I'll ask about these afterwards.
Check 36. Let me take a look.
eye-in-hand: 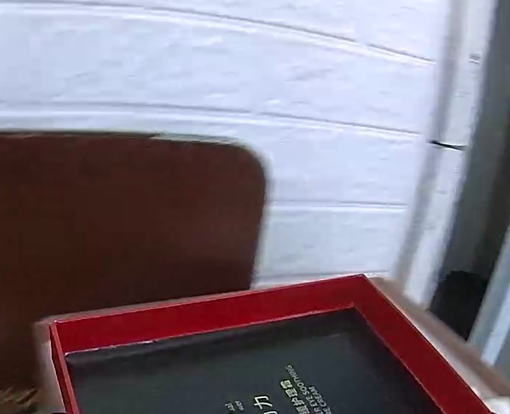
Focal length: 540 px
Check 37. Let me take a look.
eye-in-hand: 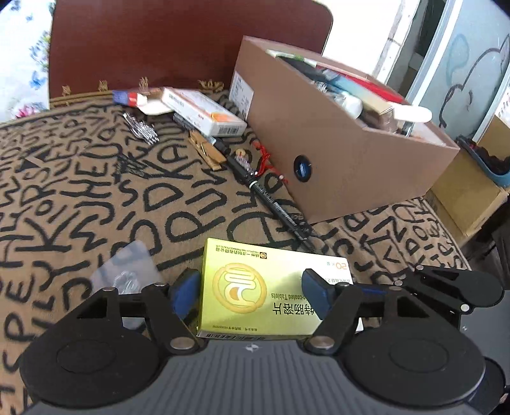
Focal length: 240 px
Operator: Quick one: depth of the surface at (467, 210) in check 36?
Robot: The camera sees the surface at (467, 210) in check 36 at a depth of 192.3 cm.
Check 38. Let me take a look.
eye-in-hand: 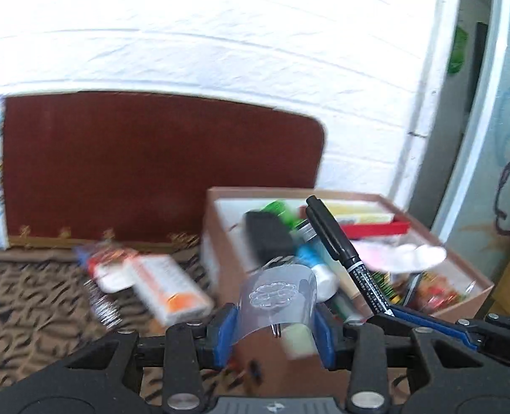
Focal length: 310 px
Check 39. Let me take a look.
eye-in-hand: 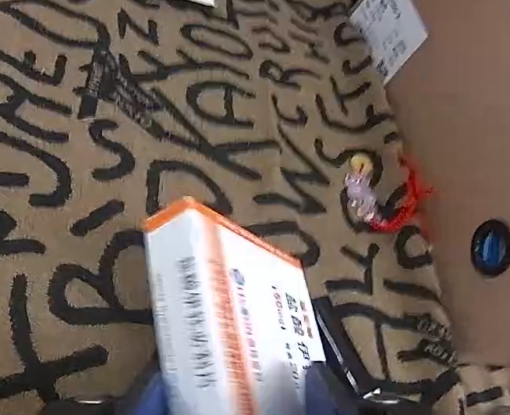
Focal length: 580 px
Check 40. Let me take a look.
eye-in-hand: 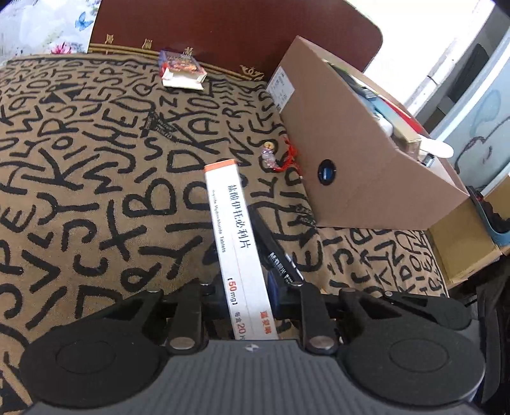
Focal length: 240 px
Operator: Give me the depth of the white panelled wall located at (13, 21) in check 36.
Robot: By my estimate, the white panelled wall located at (13, 21) in check 36 is 33.3 cm from the camera.
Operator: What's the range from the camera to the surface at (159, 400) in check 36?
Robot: Measured from the camera, the surface at (159, 400) in check 36 is 15.8 cm away.
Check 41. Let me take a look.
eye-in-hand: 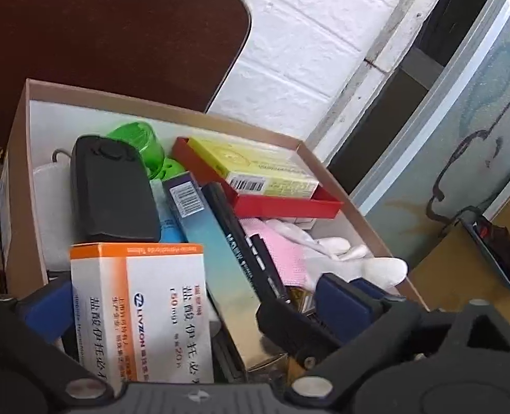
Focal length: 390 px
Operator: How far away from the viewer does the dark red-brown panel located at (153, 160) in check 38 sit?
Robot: The z-distance from the camera to the dark red-brown panel located at (153, 160) in check 38 is 41.5 cm.
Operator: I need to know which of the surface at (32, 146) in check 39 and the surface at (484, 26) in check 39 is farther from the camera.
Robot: For the surface at (32, 146) in check 39 versus the surface at (484, 26) in check 39, the deeper object is the surface at (484, 26) in check 39.
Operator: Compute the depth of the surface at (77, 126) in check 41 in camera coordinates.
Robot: In camera coordinates, the surface at (77, 126) in check 41 has a depth of 25.9 cm.
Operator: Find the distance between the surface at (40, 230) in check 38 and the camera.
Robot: The surface at (40, 230) in check 38 has a depth from the camera of 40.6 cm.
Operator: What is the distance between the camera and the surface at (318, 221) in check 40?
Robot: From where the picture was taken, the surface at (318, 221) in check 40 is about 23.4 cm away.
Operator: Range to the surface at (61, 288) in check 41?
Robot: The camera depth at the surface at (61, 288) in check 41 is 11.4 cm.
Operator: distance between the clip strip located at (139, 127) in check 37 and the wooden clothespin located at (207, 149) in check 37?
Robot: As the crow flies, the clip strip located at (139, 127) in check 37 to the wooden clothespin located at (207, 149) in check 37 is 10.0 cm.
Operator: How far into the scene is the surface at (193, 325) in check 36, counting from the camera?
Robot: Along the camera's viewing axis, the surface at (193, 325) in check 36 is 19.0 cm out.
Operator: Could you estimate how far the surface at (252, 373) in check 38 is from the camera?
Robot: The surface at (252, 373) in check 38 lies at roughly 25.7 cm from the camera.
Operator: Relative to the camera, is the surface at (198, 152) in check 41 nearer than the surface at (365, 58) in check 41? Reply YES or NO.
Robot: YES
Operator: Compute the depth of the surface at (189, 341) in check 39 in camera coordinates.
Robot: Measured from the camera, the surface at (189, 341) in check 39 is 13.8 cm away.
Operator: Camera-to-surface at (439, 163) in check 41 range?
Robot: The surface at (439, 163) in check 41 appears at a camera distance of 72.9 cm.
